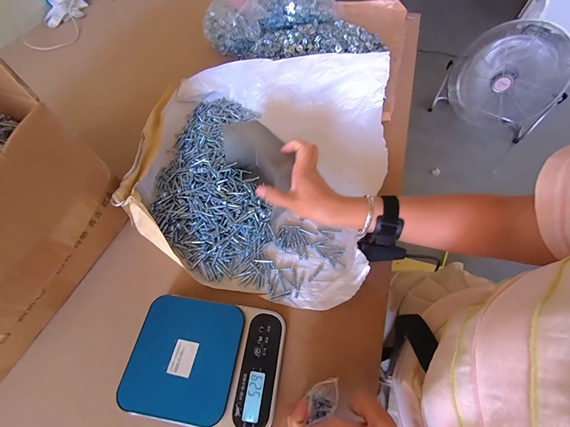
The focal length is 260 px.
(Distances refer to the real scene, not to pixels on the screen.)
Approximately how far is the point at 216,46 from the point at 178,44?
29.0 cm

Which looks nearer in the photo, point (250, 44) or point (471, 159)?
point (250, 44)

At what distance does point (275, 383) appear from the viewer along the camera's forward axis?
344 mm

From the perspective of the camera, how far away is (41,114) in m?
0.317

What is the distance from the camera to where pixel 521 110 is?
4.355 feet

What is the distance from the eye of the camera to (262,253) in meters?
0.442

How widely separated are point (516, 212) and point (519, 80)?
146.2 centimetres

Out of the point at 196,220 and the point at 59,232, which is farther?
the point at 196,220

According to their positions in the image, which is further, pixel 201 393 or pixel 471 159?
pixel 471 159

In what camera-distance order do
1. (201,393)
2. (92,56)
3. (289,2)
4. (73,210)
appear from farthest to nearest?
1. (92,56)
2. (289,2)
3. (73,210)
4. (201,393)

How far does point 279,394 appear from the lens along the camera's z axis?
0.341m

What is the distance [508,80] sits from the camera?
1.252 metres

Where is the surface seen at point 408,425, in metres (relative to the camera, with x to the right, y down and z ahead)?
(0.159, 0.273, 0.334)

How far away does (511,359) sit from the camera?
0.643 feet

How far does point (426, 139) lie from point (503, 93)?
0.389 metres

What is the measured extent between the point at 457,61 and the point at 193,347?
178.8 centimetres

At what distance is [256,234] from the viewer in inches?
17.66

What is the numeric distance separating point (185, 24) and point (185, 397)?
1.022 meters

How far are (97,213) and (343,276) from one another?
0.406 metres

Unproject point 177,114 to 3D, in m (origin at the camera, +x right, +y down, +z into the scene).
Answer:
(-0.250, -0.230, 0.600)

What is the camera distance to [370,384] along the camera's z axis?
34.2cm

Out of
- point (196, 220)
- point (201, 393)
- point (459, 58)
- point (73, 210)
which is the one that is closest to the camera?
point (201, 393)

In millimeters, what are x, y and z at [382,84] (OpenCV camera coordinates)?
(199, -262, 527)
